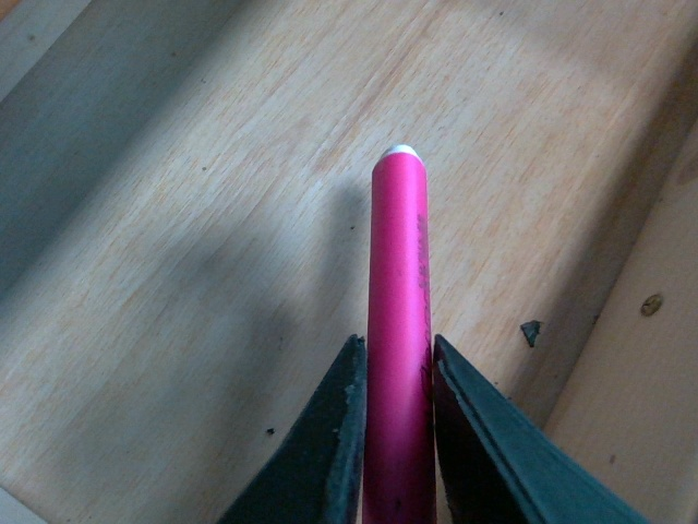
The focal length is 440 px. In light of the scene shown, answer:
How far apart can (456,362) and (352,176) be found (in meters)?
0.114

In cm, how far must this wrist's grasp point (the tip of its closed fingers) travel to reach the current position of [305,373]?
7.0

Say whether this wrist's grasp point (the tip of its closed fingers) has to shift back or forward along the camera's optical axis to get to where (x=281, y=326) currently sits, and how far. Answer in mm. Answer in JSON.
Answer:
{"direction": "forward", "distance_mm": 66}

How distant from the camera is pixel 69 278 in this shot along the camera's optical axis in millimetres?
171

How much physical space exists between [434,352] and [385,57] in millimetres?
153

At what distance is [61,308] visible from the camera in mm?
168

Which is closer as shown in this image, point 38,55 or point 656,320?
point 656,320

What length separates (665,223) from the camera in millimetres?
161

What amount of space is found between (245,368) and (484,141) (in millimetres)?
136

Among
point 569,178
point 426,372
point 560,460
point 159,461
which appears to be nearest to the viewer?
point 560,460

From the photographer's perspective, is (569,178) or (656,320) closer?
(656,320)

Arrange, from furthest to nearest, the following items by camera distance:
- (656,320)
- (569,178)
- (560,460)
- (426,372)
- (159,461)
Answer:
(569,178) → (159,461) → (656,320) → (426,372) → (560,460)

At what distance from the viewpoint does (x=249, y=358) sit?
0.539 feet

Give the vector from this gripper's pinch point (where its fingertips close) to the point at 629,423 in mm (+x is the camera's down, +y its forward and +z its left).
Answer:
(24, 16, -67)

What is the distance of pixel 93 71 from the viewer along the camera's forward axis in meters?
0.192

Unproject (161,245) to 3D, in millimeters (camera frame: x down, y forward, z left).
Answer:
(-9, 175, 75)

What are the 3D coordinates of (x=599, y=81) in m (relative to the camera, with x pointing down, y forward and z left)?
(-0.084, 0.194, -0.114)

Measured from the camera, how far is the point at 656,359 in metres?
0.123

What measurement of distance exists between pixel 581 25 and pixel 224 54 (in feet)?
0.546

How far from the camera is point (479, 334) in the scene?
0.168 m

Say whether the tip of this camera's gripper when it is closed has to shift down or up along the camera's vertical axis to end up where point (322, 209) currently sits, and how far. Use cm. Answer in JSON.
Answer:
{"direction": "up", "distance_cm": 4.3}

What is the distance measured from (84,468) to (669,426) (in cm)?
18.3

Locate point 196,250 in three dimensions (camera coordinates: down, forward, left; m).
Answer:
(-0.007, 0.174, 0.061)

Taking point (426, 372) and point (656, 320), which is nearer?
point (426, 372)

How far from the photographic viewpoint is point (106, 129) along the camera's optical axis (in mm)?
186

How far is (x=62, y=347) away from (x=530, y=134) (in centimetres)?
20.9

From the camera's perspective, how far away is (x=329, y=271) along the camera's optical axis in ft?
0.568
